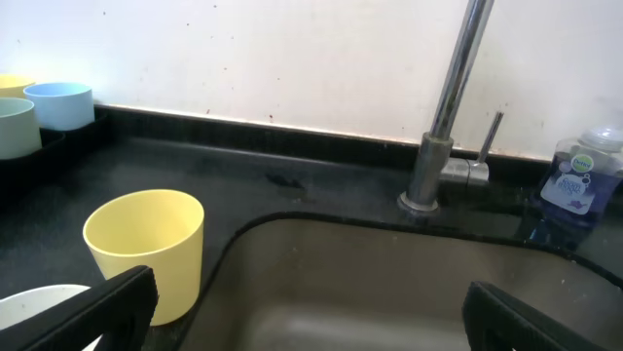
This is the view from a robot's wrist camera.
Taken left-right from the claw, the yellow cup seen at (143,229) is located 138 millimeters left.
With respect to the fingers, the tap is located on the right.
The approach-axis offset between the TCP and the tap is 281 millimeters.
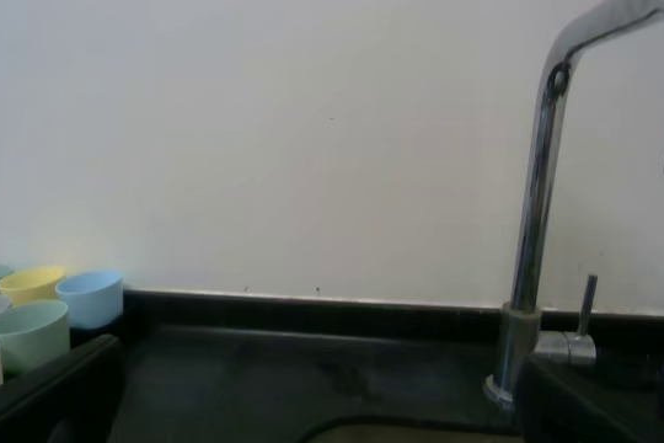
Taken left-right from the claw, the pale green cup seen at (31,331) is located 296 millimeters left.
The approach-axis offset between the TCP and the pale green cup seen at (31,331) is 229 millimeters.
